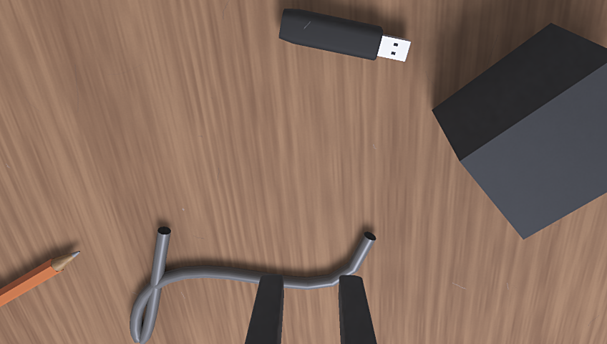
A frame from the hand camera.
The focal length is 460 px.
What's the z-distance of the plug from the camera? No need to be exact.
around 0.18 m
Compute the left/right, up/down and forward/back components of the move to the block, in the hand frame. No need to be exact.
right 0.07 m, up 0.02 m, forward 0.06 m
How close are the fingertips to the pencil, distance-wise? No need to be exact.
around 0.21 m
Quick one: is the plug leftward of the tool tip?
no
In the direction the gripper is pointing, how far off is the spot at pixel (212, 283)? No need to be exact.
around 0.11 m
In gripper-forward terms, how far away is the spot at pixel (195, 179) from the tips? No need to be exact.
around 0.11 m
Is the spot at pixel (88, 148) located at the right of the gripper, in this picture?
no
Measure the sideways offset of the spot at pixel (212, 283) from the jaws. No need to be exact.
left 0.06 m
